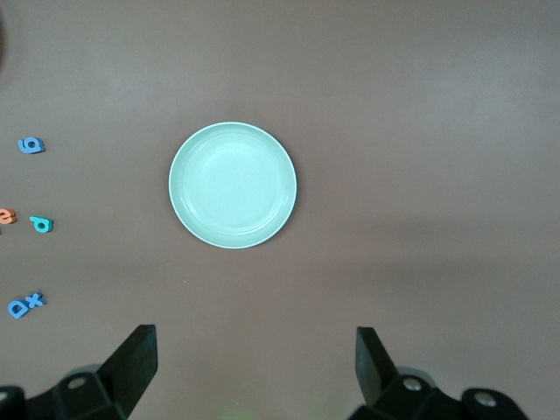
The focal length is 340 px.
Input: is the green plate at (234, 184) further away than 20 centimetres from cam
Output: Yep
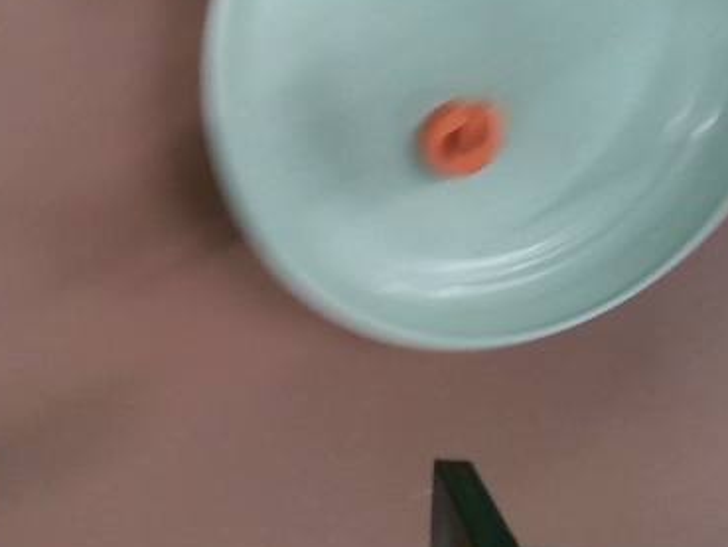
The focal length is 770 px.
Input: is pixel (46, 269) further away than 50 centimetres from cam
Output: Nope
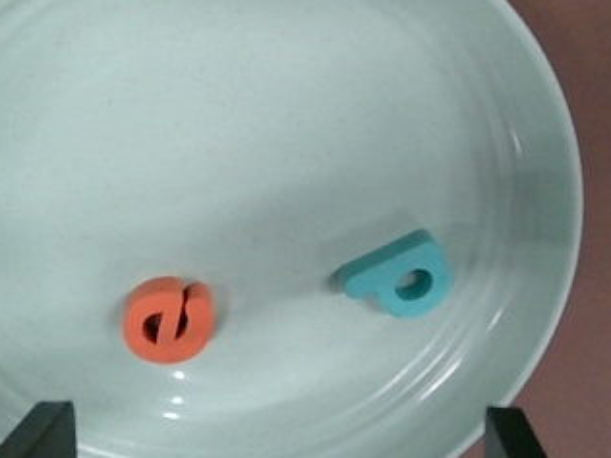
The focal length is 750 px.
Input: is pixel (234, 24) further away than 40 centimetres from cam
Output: Nope
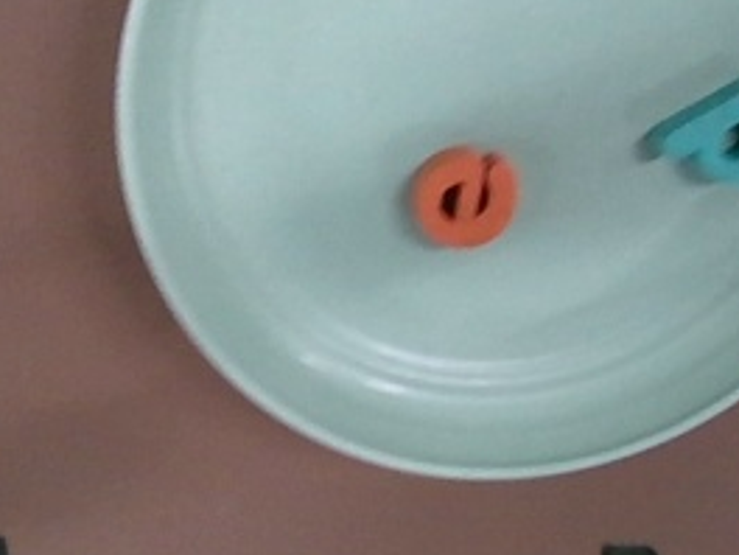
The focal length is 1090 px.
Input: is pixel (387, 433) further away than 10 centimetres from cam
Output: Yep
